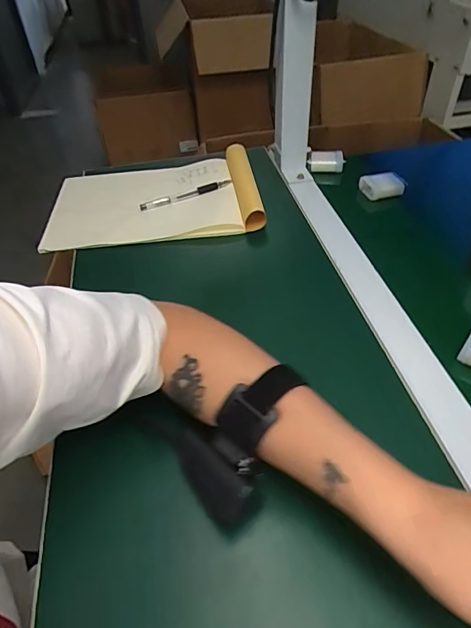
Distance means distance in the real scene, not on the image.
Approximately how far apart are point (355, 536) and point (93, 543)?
18.7cm

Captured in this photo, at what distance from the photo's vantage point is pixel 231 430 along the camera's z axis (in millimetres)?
286

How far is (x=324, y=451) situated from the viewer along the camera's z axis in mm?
249

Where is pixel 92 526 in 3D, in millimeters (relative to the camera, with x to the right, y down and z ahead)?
(-107, 160, 322)

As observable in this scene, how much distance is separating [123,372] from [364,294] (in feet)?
1.916

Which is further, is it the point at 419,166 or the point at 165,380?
the point at 419,166

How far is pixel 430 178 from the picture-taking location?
0.775 m

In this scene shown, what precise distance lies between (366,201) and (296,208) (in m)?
0.115

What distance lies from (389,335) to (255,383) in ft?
2.014

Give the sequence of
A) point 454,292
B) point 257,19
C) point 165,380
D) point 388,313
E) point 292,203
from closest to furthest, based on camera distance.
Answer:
point 165,380
point 292,203
point 388,313
point 454,292
point 257,19

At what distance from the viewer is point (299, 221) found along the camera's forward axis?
20.93 inches

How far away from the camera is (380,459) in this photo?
0.243 meters

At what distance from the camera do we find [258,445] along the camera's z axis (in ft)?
0.893

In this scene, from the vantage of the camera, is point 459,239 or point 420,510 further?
point 459,239

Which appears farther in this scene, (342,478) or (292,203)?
(292,203)

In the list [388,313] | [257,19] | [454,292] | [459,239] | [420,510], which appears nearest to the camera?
[420,510]

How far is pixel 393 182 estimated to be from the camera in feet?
1.899

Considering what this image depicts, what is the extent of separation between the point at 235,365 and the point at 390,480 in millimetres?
117

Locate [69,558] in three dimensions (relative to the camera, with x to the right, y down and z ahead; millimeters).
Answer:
(-121, 179, 313)

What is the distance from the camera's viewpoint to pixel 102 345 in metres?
0.266

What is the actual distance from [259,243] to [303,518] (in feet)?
1.098

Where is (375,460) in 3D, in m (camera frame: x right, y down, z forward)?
(0.079, 0.083, 0.242)

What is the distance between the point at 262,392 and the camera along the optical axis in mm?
278
